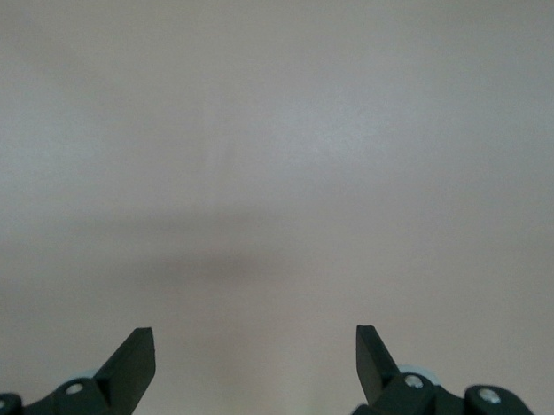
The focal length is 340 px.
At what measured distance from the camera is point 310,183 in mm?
630

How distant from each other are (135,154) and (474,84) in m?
0.624

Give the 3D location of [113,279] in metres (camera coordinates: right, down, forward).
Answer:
(-0.315, 0.139, 0.656)

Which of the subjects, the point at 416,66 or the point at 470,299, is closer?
the point at 416,66

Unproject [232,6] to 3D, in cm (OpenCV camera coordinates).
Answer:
(-7.7, -35.0, 59.3)

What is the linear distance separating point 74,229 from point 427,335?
70.6 cm

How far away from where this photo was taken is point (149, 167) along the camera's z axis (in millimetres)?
629

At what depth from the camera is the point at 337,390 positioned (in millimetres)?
679

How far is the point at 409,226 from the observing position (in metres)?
0.637

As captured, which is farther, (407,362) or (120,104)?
(407,362)

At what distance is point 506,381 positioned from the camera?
67.2cm

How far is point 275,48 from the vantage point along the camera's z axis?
601 mm

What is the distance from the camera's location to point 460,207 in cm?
63.1

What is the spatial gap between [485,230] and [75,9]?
0.840 m

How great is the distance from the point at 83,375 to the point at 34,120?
50.2 centimetres

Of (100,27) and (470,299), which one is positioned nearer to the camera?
(100,27)

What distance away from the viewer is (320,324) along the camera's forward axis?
0.662 meters

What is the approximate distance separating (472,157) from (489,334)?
1.137 feet

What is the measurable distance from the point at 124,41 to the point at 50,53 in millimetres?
135

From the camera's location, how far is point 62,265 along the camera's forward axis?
0.653 metres

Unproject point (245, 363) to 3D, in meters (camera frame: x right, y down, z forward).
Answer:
(-0.061, 0.307, 0.674)
